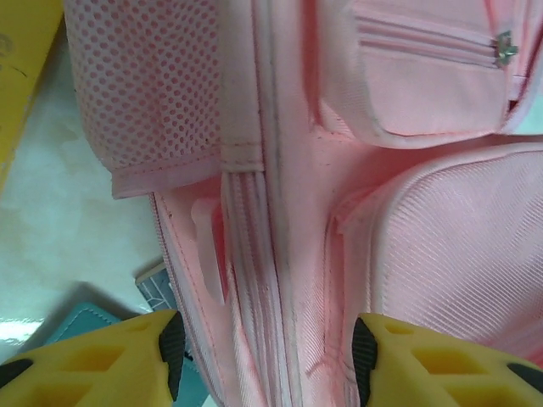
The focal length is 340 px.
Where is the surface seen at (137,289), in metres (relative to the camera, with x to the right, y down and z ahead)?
(-0.077, 0.050, 0.200)

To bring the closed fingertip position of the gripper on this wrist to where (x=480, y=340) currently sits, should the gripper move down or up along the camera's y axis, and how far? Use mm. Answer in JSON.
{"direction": "down", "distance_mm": 31}

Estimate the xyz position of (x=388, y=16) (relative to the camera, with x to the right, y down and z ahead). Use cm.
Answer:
(3.9, -6.1, 10.6)

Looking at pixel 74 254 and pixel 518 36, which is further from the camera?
pixel 74 254

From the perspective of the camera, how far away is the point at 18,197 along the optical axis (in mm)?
164

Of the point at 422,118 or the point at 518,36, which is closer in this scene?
the point at 422,118

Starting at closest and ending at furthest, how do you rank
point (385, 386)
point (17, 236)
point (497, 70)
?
1. point (385, 386)
2. point (497, 70)
3. point (17, 236)

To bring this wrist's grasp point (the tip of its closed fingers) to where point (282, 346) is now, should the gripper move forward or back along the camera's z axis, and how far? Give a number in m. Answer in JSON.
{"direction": "forward", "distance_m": 0.022}

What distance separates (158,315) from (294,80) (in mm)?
74

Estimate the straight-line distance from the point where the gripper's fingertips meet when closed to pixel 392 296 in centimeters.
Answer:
5.6

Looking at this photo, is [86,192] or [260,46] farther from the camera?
[86,192]

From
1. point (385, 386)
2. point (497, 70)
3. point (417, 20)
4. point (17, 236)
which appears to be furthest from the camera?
point (17, 236)

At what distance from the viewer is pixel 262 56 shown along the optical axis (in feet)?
0.29

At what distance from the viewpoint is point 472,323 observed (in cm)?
15.6

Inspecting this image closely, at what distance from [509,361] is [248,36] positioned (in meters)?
0.09

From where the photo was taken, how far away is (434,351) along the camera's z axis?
0.235ft

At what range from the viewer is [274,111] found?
0.301 ft

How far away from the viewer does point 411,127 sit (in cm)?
11.6

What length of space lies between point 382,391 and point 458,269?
0.09 meters

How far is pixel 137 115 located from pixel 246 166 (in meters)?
0.03

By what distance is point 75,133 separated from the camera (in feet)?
0.57

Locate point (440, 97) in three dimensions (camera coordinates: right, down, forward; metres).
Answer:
(0.065, -0.041, 0.124)

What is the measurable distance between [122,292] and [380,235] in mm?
153

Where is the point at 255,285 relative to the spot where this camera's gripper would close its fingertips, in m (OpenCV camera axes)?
(-0.004, -0.009, 0.012)

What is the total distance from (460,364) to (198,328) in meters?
0.10

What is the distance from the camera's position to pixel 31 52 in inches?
5.73

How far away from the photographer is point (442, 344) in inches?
2.83
